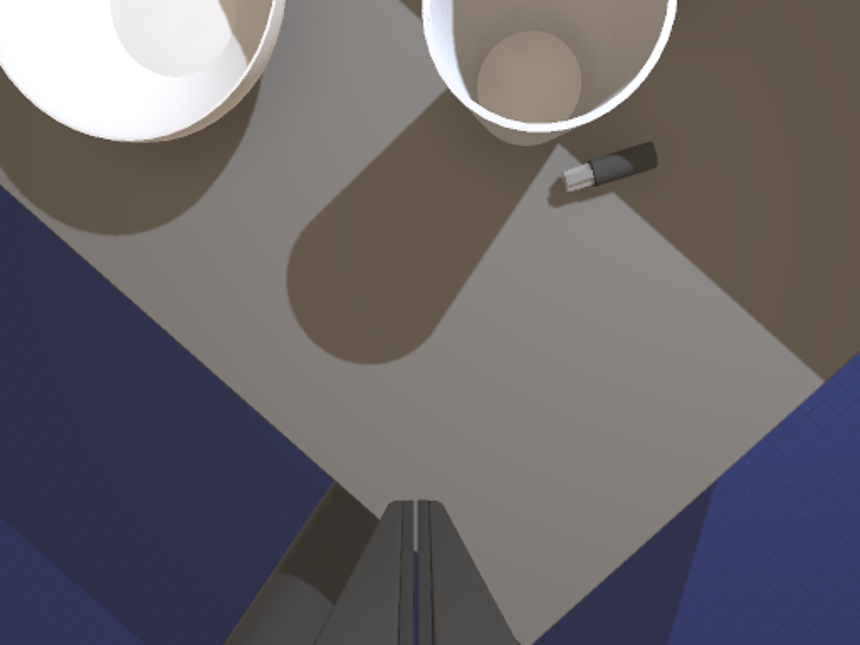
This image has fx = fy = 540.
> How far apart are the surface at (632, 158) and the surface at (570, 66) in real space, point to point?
about 62 millimetres
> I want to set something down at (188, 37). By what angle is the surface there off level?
about 0 degrees
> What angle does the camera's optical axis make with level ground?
about 79 degrees
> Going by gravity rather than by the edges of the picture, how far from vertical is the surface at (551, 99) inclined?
about 90 degrees
